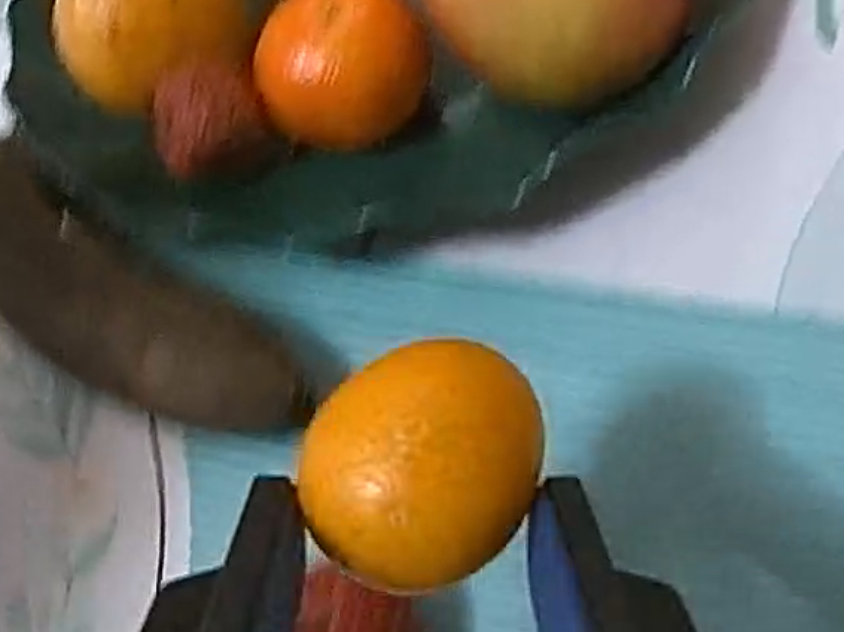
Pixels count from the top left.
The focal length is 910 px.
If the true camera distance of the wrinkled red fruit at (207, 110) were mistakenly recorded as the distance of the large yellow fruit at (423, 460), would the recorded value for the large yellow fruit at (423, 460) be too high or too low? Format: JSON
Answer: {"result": "too high"}
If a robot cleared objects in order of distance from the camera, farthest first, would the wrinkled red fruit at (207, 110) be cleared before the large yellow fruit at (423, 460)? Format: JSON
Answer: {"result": "yes"}
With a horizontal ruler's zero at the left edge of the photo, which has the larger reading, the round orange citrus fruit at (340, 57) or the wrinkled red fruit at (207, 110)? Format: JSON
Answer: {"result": "the round orange citrus fruit"}
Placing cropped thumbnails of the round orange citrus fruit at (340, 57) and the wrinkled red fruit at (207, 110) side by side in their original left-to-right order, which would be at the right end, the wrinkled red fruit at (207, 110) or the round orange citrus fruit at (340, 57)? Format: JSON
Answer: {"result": "the round orange citrus fruit"}
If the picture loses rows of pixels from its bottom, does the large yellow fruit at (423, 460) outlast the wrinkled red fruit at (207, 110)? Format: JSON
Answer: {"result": "no"}
